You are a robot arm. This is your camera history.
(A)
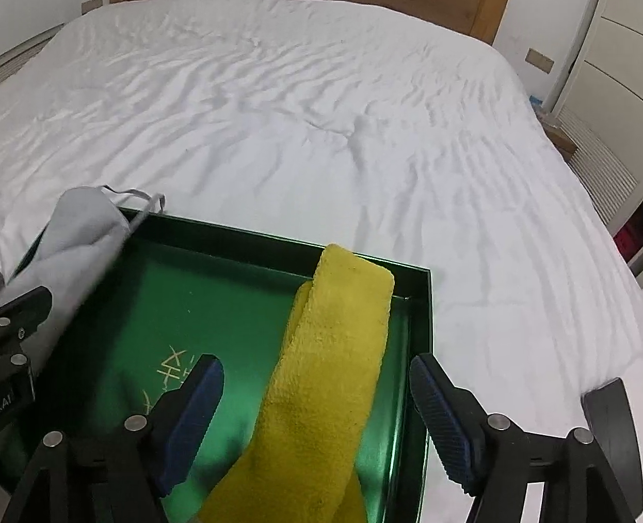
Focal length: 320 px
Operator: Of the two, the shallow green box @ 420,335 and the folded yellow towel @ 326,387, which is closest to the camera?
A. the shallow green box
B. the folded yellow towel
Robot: B.
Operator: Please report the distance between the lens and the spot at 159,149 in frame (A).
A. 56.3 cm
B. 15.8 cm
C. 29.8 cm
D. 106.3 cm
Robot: C.
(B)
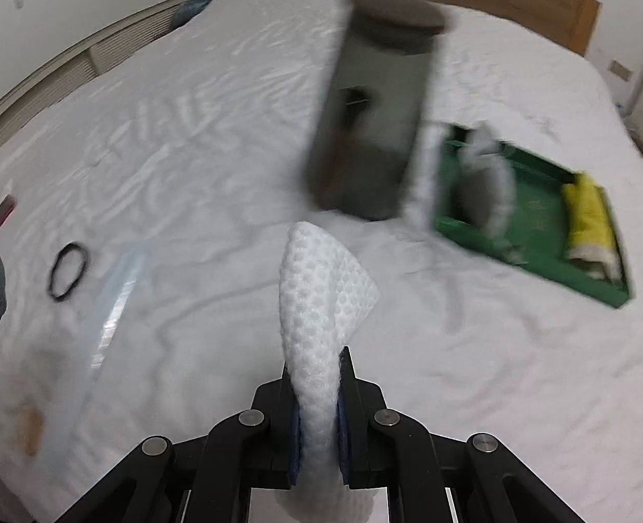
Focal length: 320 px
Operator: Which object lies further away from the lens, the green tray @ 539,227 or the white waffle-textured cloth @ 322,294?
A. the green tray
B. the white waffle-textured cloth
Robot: A.
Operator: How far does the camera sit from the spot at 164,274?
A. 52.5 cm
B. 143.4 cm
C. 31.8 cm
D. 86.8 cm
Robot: C.
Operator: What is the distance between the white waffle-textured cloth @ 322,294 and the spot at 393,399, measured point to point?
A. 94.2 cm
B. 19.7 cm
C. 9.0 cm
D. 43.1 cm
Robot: B.
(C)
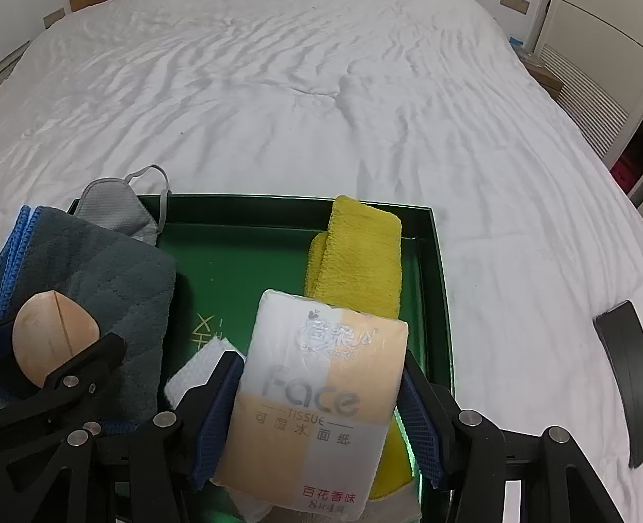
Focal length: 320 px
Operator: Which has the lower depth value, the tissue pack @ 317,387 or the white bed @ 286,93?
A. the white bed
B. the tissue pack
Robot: B.
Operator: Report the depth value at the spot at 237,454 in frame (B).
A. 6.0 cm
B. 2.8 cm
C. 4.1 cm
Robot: A.
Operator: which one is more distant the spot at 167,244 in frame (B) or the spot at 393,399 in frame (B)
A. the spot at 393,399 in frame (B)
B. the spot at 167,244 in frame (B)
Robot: B.
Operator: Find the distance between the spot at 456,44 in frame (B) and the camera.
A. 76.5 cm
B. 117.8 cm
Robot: A.
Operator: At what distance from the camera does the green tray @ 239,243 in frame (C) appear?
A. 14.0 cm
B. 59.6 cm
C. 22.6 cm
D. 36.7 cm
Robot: C.
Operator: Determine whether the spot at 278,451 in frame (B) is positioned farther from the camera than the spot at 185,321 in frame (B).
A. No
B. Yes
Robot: A.
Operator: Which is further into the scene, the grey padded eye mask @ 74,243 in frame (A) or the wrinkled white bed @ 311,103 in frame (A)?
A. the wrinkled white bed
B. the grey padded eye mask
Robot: A.
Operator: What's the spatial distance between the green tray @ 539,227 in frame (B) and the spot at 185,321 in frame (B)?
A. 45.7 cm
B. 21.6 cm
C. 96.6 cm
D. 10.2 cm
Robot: A.
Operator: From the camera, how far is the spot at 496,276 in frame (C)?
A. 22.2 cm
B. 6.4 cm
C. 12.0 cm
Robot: A.
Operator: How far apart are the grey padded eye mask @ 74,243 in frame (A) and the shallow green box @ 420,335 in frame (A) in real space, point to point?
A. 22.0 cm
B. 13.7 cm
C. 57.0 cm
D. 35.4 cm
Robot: A.
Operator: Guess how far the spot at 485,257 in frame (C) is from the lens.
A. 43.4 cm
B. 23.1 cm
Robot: B.
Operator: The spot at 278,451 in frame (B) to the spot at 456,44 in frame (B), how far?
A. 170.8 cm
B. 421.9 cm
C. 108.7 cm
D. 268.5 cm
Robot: C.
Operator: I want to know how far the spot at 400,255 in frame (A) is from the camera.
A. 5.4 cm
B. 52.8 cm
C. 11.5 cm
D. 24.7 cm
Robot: D.
